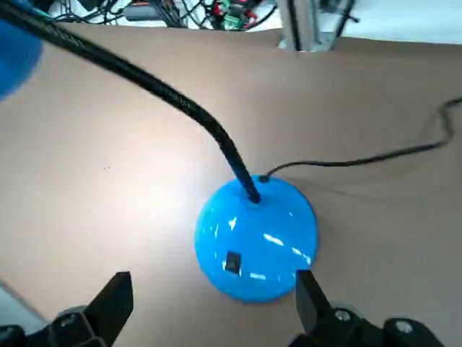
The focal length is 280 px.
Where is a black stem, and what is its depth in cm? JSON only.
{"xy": [13, 14], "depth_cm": 11.2}
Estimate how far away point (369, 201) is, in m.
0.291
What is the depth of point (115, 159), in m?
0.433
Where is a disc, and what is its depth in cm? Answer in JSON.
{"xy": [253, 246], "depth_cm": 29.2}
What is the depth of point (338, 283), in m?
0.269
